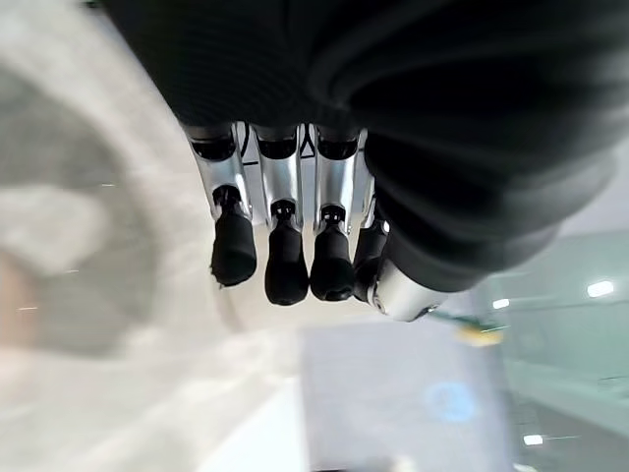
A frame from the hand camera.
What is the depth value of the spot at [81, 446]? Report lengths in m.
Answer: ~0.109 m
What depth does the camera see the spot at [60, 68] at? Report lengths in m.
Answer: ~0.124 m
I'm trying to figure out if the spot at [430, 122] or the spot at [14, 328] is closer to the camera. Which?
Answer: the spot at [430, 122]
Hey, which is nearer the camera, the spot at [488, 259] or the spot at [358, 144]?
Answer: the spot at [488, 259]
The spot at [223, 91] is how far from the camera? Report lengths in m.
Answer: ~0.065 m
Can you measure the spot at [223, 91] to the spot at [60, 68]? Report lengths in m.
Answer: ~0.114 m
